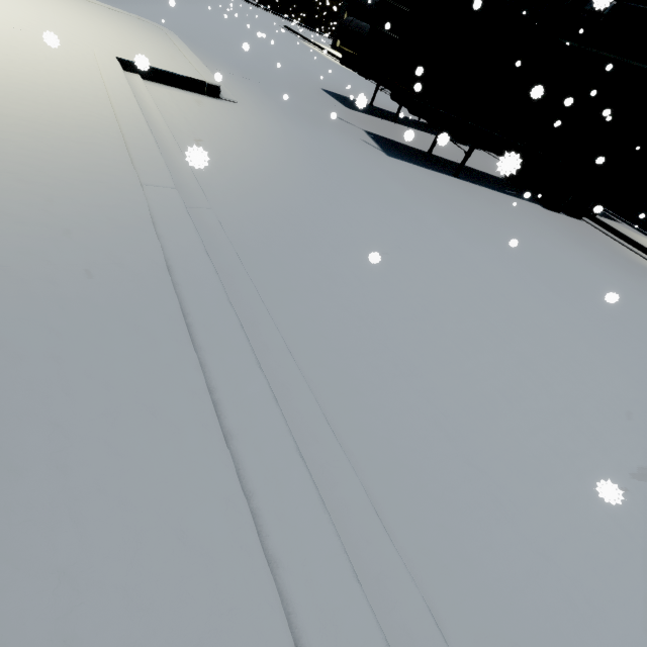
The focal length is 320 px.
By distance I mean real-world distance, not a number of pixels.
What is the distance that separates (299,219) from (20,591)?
4.20 metres

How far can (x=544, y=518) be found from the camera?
2463mm

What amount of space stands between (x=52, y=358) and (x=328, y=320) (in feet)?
6.95

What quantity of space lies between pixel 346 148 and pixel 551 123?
6590 millimetres

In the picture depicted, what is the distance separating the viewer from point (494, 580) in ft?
6.63

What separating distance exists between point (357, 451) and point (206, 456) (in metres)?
1.09

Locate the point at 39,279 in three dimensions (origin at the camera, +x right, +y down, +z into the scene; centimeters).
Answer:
(-185, -29, 211)

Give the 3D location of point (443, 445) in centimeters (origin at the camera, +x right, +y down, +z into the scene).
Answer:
(97, 99, 262)

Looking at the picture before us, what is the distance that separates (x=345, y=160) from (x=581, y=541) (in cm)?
739

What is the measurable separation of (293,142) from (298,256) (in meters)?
4.42

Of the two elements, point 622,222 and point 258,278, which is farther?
point 622,222

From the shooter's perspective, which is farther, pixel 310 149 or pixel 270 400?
pixel 310 149

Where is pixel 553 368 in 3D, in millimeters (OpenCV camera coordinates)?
(2874, 562, 4043)

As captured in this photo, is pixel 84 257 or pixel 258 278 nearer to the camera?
pixel 84 257

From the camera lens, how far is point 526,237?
7992mm

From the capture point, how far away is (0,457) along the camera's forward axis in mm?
1421

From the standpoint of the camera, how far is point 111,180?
317 centimetres

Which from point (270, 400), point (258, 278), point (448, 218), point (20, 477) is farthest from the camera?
point (448, 218)

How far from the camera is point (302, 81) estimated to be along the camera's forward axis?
1308 centimetres

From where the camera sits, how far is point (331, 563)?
153cm

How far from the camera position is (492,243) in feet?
22.2

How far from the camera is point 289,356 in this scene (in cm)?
262

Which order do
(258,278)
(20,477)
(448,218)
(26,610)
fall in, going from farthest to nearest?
1. (448,218)
2. (258,278)
3. (20,477)
4. (26,610)
